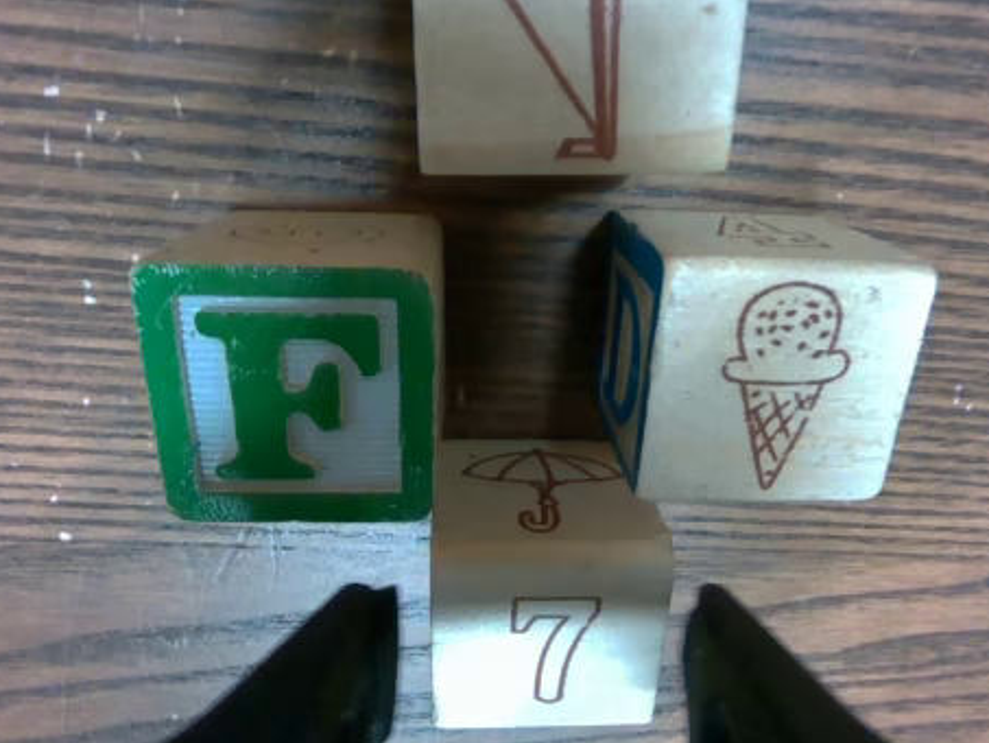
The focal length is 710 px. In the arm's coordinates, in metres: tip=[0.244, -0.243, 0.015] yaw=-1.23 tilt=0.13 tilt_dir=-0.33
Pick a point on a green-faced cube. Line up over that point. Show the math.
Green-faced cube: pixel (289, 300)
Going straight down, the gripper lands at: (511, 627)
Offset right in the image ≈ -0.023 m
Offset up in the image ≈ 0.046 m
Image right, in the arm's axes = (cos(yaw), sin(yaw)) = (cos(-1.23), sin(-1.23)) = (0.334, -0.942)
Image up, in the arm's axes = (-sin(yaw), cos(yaw)) = (0.942, 0.334)
Move = offset right × image right + offset up × image up = -0.023 × (0.334, -0.942) + 0.046 × (0.942, 0.334) = (0.036, 0.037) m
Goal = tip + move = (0.244, -0.243) + (0.036, 0.037) = (0.280, -0.206) m
Length of the move = √(0.036² + 0.037²) = 0.052 m
Lined up to begin with (within 0.02 m)? 0.052 ≥ 0.02, so no
